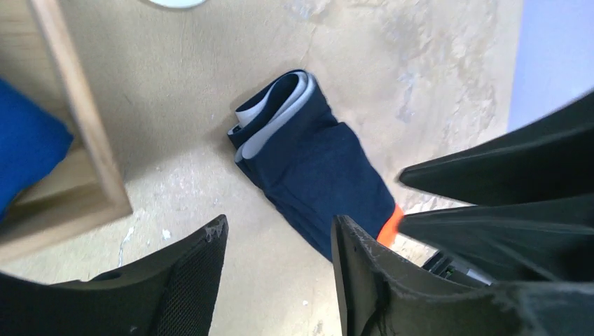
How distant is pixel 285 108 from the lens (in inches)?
7.99

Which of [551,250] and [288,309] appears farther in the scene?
[288,309]

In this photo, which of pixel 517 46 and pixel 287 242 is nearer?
pixel 287 242

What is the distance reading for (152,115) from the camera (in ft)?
0.56

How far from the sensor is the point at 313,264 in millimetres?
292

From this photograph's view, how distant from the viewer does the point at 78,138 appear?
0.488 ft

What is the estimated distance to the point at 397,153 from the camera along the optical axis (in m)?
0.35

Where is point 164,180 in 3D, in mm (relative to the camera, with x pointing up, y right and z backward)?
(-6, -85, -185)

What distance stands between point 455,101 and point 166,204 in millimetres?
388

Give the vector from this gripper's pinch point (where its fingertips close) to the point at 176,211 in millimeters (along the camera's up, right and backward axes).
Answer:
(-1, -73, -46)

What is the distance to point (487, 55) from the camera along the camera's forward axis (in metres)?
0.45

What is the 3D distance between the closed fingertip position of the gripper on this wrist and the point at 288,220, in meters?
0.10

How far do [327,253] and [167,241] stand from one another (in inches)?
5.78

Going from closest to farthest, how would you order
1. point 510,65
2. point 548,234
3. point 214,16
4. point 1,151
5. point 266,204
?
point 1,151 → point 548,234 → point 214,16 → point 266,204 → point 510,65

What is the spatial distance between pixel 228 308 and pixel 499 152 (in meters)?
0.22

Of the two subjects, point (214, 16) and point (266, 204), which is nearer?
point (214, 16)

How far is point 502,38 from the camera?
0.47 m

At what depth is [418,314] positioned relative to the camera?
5.2 centimetres

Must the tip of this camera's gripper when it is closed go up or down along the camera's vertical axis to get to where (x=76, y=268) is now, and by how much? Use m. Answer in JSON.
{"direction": "down", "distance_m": 0.029}

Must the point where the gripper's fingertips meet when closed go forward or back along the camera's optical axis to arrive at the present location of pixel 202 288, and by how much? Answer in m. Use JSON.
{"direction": "back", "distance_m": 0.044}

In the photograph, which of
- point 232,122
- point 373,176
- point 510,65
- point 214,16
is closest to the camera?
point 214,16

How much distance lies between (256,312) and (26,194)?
184 mm

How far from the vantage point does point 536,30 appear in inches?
20.16

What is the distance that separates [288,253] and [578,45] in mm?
575

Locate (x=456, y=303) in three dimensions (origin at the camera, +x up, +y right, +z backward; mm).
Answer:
(-19, 22, -43)

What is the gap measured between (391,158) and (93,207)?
0.29m

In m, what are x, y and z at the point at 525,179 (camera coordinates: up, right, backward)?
(-0.005, 0.120, -0.160)
